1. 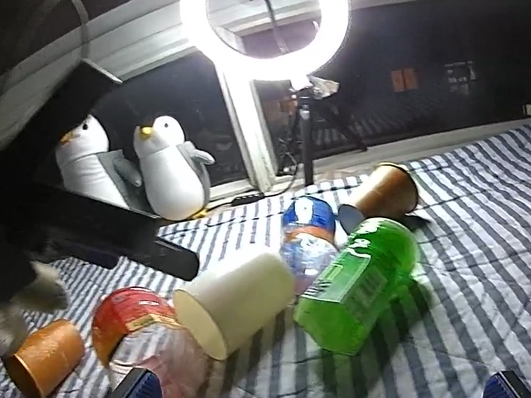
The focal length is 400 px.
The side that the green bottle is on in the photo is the right.
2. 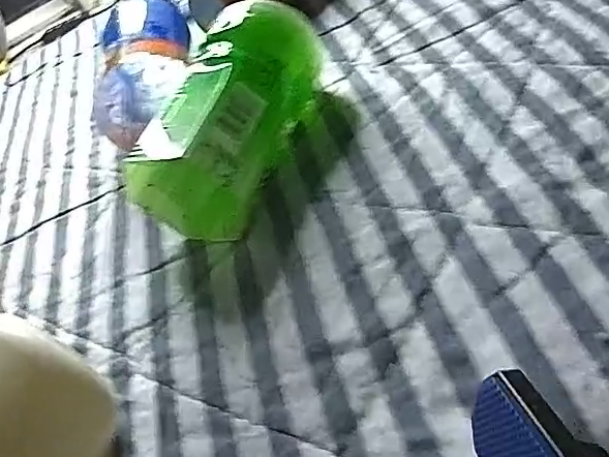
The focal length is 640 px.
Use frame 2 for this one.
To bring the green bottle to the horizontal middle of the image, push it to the right.
